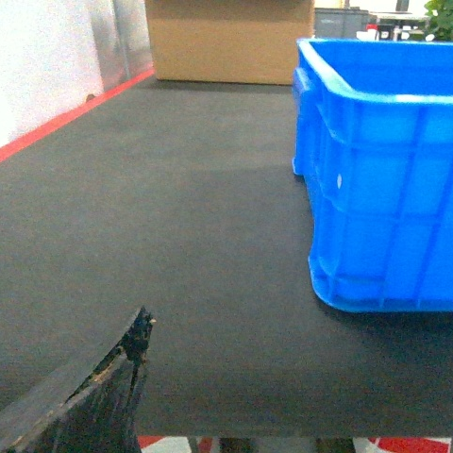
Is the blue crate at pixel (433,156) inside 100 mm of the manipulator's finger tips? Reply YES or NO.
NO

